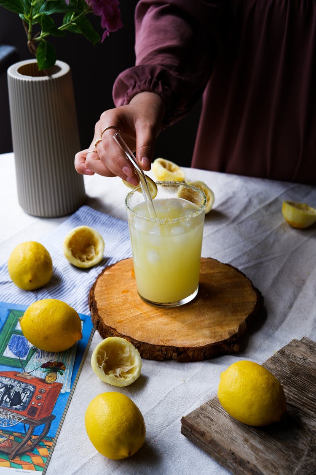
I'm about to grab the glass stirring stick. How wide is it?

0.007 metres.

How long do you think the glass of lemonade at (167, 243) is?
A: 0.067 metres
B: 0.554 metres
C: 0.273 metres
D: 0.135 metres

D

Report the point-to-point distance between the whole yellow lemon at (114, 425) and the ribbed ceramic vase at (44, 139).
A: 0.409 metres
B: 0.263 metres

A

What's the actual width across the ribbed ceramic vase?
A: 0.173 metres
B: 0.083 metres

B

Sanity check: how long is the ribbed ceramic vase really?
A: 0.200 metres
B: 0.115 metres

A

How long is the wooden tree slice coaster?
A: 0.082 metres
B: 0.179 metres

B

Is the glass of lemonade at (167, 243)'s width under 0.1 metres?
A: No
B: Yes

B

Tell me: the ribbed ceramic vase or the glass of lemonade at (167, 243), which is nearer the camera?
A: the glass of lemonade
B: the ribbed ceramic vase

A

